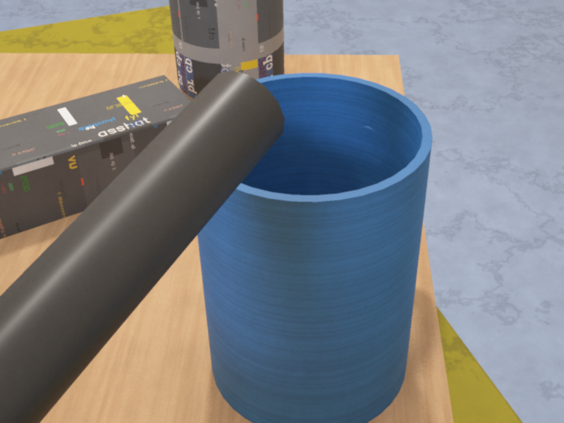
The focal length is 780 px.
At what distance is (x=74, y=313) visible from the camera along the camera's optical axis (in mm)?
146

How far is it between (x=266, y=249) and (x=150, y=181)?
69 mm

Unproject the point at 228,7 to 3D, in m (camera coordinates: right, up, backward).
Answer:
(-0.029, 0.110, -0.420)

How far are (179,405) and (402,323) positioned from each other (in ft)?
0.292

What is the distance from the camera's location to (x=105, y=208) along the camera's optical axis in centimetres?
16.0

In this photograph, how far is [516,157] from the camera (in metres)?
1.768

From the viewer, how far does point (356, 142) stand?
28.2 cm

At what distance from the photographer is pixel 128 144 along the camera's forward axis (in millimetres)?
377

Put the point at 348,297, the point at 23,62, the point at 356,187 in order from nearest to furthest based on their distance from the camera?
the point at 348,297, the point at 356,187, the point at 23,62

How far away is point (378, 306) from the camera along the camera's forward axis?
0.246 m

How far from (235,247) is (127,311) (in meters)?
0.078

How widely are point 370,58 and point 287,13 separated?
6.552ft

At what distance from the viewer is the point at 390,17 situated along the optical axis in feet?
7.857

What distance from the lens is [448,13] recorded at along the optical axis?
2412 mm

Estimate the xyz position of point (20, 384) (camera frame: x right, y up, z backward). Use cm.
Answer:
(-4.6, -3.1, -13.8)

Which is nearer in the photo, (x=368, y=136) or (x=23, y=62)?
(x=368, y=136)

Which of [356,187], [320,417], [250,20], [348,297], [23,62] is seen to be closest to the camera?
[348,297]

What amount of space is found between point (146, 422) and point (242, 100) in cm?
15.0

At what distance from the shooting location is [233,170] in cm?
17.6

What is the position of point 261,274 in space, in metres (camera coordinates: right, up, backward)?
(-0.006, -0.019, -0.234)

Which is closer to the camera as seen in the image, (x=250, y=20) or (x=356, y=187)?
(x=356, y=187)

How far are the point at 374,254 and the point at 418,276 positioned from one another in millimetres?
117

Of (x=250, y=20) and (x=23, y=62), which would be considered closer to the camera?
(x=250, y=20)
